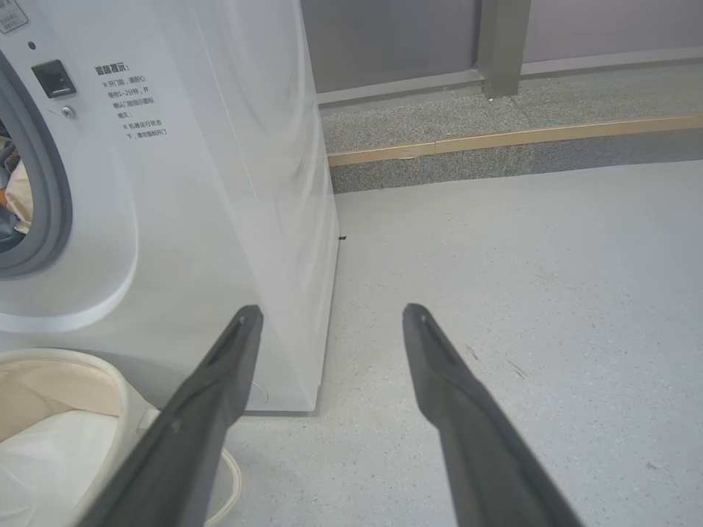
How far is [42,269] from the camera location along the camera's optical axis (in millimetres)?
365

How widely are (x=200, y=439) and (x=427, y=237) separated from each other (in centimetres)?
76.9

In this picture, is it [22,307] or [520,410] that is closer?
[22,307]

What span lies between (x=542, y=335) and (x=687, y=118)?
708mm

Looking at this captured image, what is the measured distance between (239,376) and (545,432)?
52.6 cm

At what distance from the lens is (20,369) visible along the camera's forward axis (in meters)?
0.43

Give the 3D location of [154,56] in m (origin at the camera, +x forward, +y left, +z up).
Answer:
(0.207, 0.118, 0.124)

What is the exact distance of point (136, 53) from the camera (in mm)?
205

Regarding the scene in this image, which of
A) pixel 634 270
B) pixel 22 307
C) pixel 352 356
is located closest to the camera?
pixel 22 307

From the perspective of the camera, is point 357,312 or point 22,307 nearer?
point 22,307

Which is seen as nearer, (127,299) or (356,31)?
(127,299)

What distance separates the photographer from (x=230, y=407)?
0.08m

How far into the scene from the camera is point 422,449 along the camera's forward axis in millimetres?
483

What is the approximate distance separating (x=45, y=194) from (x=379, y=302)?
0.52 metres

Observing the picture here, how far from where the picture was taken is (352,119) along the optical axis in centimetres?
101.7

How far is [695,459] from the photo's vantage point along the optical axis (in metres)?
0.44

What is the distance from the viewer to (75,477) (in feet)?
1.33

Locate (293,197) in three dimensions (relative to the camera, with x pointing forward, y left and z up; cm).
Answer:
(44.2, 7.3, 8.1)

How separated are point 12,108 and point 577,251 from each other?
852 millimetres

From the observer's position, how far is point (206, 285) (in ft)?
1.10

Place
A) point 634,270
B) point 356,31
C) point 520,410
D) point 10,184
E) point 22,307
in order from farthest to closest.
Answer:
point 356,31 → point 634,270 → point 520,410 → point 22,307 → point 10,184

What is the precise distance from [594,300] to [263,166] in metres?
0.60

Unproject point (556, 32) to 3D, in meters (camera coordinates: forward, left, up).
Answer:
(0.977, -0.553, 0.624)
